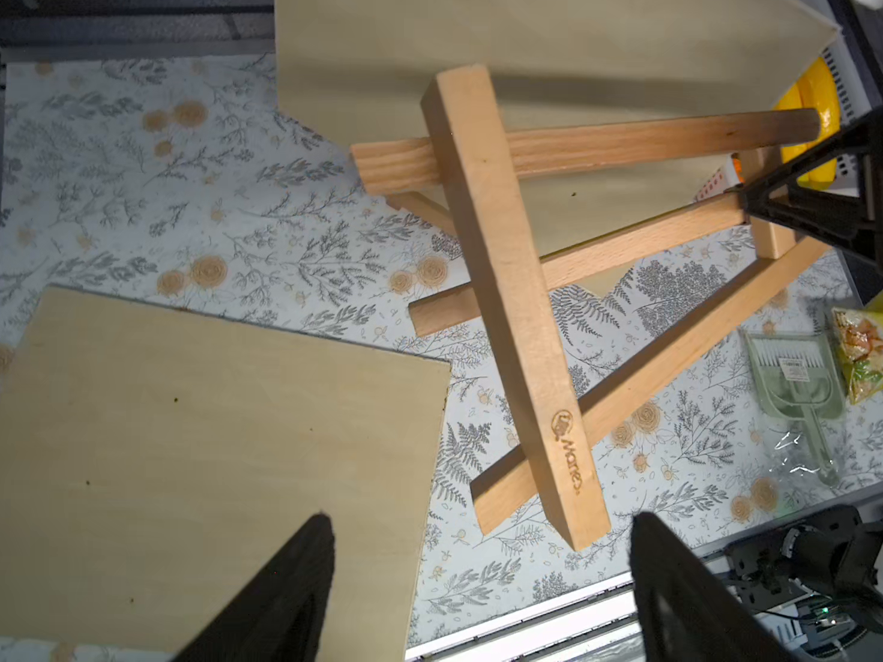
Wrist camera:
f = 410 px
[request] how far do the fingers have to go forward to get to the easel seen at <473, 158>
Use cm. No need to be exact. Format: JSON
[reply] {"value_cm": 9}
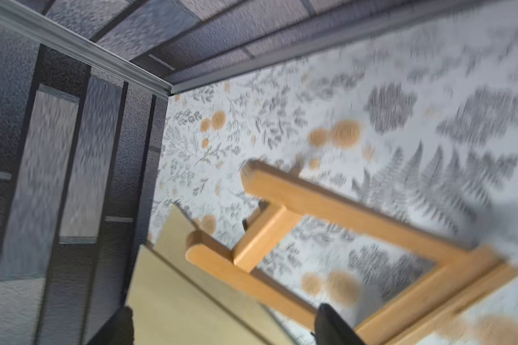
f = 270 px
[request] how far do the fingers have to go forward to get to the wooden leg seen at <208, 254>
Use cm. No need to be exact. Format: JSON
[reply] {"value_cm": 8}
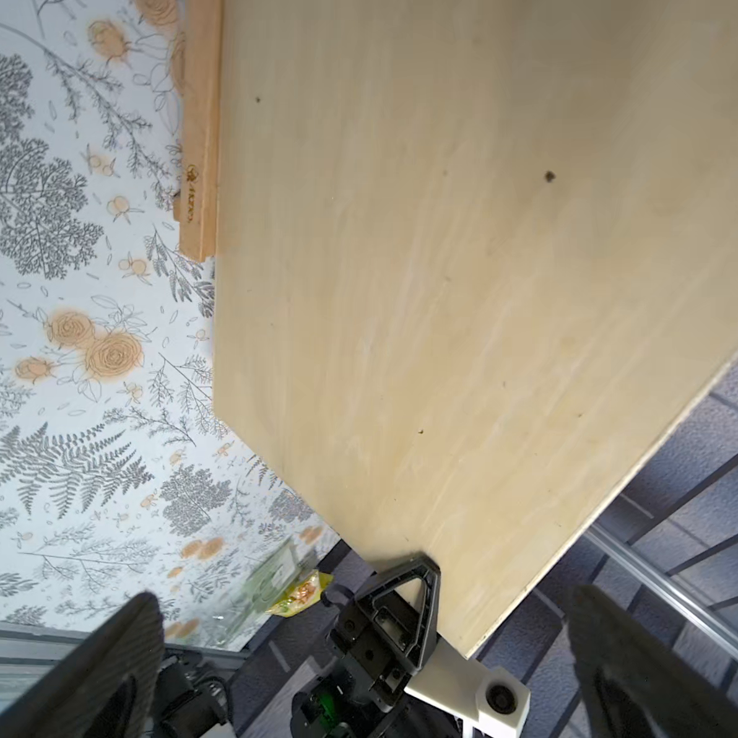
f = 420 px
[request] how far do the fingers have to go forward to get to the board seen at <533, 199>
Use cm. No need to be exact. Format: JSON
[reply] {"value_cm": 12}
